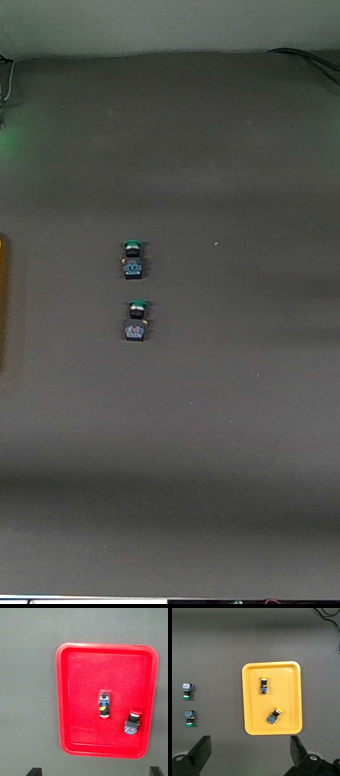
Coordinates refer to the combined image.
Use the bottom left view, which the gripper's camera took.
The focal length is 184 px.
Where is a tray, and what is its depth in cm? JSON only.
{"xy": [84, 689], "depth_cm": 53.1}
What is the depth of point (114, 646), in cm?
47.8
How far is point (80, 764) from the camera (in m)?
0.615
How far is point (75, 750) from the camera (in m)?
0.573
